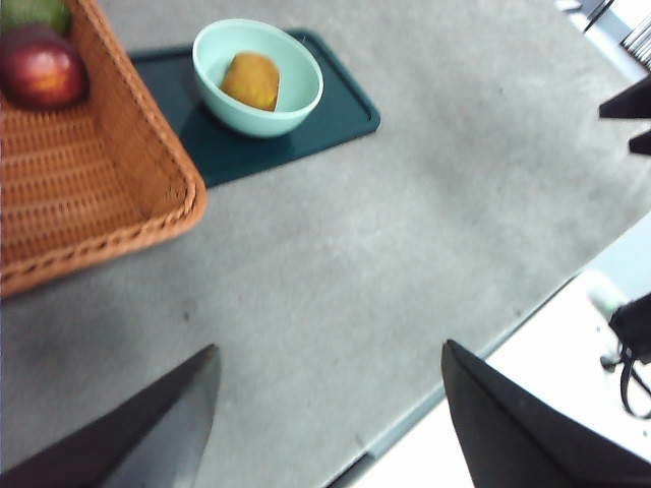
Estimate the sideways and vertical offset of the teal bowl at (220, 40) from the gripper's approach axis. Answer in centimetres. 11.0 centimeters left; 10.0 centimeters up
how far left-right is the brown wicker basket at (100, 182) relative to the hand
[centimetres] 18.4 centimeters left
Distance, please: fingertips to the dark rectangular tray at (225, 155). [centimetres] 34.6 centimeters
